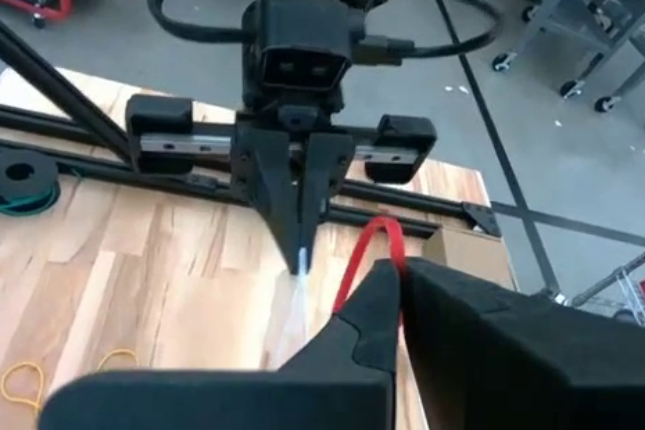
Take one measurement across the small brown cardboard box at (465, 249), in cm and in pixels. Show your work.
Real size ≈ 11.9 cm
Endpoints: (430, 237), (509, 265)
Size in pixels = √((509 − 430)² + (265 − 237)²) = 84 px
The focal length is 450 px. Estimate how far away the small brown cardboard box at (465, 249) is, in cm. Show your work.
Depth = focal length × real size ÷ size in pixels = 450 × 11.9 ÷ 84 = 63.8 cm
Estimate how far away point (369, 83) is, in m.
2.284
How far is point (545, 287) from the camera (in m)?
1.785
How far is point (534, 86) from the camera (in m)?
3.000
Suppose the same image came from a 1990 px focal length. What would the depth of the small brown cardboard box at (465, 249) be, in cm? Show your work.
Depth = focal length × real size ÷ size in pixels = 1990 × 11.9 ÷ 84 = 281.9 cm
